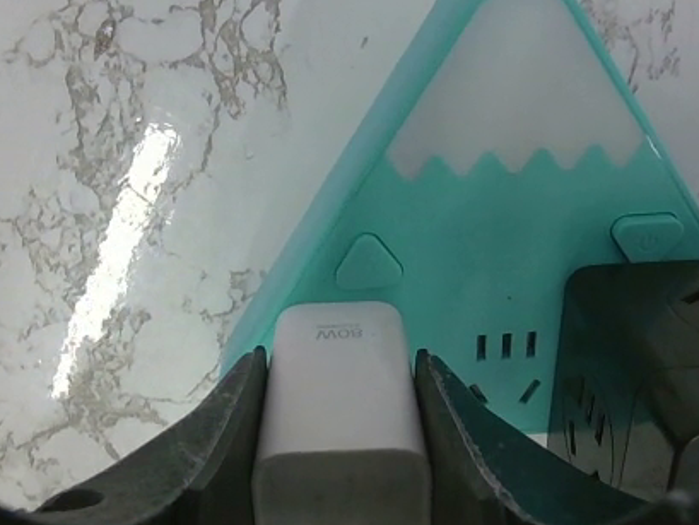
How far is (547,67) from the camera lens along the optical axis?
0.16m

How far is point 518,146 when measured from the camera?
6.37 inches

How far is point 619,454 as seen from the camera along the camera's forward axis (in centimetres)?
13.6

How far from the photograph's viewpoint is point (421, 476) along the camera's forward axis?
0.12 meters

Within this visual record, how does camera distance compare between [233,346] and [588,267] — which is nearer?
[588,267]

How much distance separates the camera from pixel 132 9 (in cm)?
18.2

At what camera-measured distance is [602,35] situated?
0.18m

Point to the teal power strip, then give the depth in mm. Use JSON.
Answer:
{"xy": [493, 120], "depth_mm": 162}

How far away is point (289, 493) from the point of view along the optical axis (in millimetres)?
113

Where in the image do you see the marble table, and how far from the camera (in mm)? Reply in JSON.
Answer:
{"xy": [16, 120], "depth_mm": 187}

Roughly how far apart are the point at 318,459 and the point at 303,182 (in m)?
0.10

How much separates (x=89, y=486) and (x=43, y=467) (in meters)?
0.15

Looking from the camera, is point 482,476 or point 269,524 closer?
point 482,476

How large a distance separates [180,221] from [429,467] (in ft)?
0.37

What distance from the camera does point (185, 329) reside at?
201 millimetres

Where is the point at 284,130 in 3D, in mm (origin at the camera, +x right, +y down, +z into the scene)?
(-18, -37, 189)

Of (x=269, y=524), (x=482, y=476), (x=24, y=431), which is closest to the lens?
(x=482, y=476)

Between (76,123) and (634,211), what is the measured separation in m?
0.15

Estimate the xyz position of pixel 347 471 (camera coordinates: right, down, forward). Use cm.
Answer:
(0.0, 3.6, 11.3)
